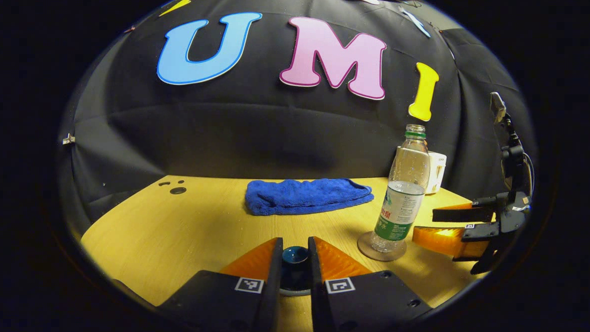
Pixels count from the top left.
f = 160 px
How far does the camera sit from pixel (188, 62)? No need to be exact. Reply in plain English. Seen from the camera, pixel (188, 62) lies at a depth of 29 centimeters.
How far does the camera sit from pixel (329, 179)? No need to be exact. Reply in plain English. Seen from the camera, pixel (329, 179) lies at a depth of 58 centimeters.
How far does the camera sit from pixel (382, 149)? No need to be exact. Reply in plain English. Seen from the camera, pixel (382, 149) lies at a depth of 54 centimeters.
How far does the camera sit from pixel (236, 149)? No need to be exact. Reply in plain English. Seen from the camera, pixel (236, 149) lies at a depth of 47 centimeters.
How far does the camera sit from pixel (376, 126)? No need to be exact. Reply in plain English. Seen from the camera, pixel (376, 126) lies at a depth of 49 centimeters.
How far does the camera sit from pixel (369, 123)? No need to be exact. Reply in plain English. Seen from the camera, pixel (369, 123) lies at a depth of 48 centimeters.
